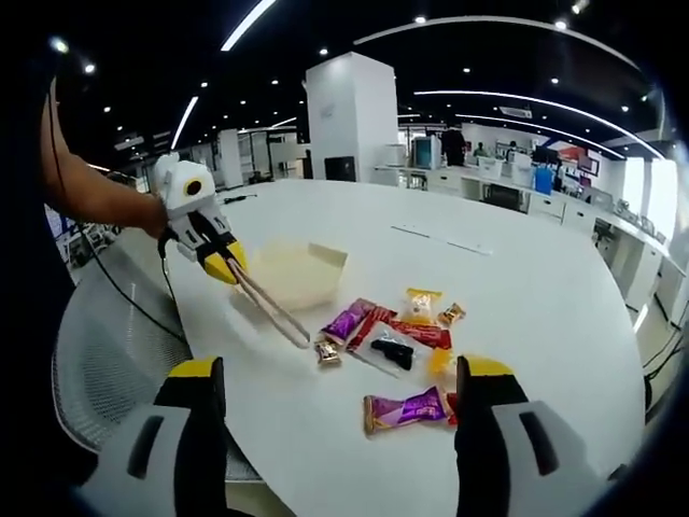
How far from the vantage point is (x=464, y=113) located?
4.760 m

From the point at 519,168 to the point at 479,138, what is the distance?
488.8cm

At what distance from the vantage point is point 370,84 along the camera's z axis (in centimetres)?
255.5

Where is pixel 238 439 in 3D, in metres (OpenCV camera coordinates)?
(-0.102, 0.177, 0.155)

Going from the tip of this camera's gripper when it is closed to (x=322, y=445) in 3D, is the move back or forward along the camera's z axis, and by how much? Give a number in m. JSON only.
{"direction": "forward", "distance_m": 0.031}

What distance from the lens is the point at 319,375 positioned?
23.5 cm

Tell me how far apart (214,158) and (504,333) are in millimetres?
7050

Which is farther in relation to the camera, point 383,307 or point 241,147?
point 241,147

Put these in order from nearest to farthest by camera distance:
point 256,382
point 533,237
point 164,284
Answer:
point 256,382, point 164,284, point 533,237

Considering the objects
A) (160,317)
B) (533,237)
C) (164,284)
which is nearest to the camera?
(160,317)

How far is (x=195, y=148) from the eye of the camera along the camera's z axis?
4.900 m

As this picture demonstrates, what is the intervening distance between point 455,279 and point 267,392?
0.360 metres

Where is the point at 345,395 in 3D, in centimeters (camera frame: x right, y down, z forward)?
(0.4, 14.2, 20.9)

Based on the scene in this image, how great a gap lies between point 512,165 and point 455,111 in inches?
188.05

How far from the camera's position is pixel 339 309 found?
1.109ft

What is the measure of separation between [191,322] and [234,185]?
21.311 ft

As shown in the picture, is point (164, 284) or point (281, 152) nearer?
point (164, 284)

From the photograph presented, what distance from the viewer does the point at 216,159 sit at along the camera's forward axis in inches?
210.50

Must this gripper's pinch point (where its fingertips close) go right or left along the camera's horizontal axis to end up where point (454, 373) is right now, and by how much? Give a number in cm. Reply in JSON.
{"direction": "right", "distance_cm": 11.1}

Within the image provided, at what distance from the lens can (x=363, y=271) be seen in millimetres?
434

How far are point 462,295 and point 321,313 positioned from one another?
235mm

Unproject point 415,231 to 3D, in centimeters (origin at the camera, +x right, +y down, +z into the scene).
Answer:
(20.8, -8.4, 61.4)

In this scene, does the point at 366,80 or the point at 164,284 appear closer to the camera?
the point at 164,284

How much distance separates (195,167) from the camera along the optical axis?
0.229 m

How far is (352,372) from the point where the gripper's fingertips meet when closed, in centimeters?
13.1

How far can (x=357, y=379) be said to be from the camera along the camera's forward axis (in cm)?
22.7

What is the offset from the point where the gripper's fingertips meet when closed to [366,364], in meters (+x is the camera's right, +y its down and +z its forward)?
(0.018, 0.066, 0.117)
